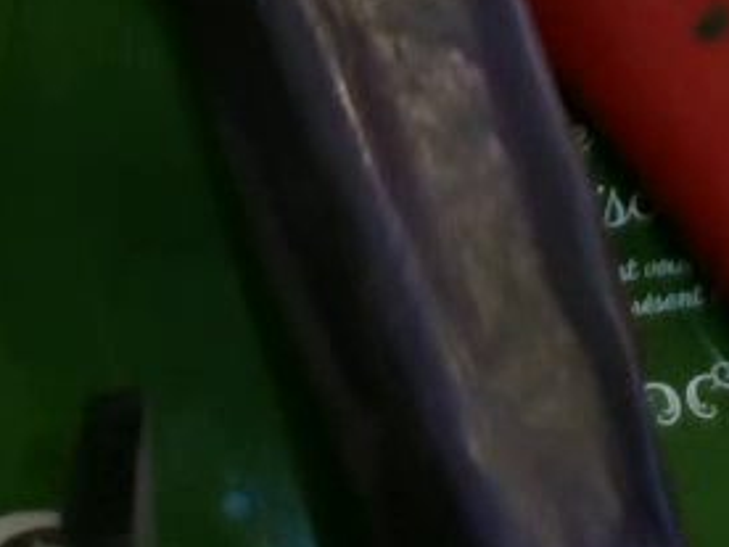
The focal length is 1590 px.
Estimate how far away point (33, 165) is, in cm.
23.6
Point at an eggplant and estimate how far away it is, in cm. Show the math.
Pixel: (405, 173)
Edges: (256, 261), (581, 168)
Span in the image = sqrt((581 - 256)^2 + (261 - 168)^2) = 338 px
Actual span: about 4.8 cm
Depth = focal length * actual span / span in the image = 1590 * 4.8 / 338 = 22.6 cm
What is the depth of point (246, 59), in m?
0.227
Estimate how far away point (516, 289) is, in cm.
20.5
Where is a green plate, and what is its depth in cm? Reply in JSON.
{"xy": [40, 220], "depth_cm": 23.4}
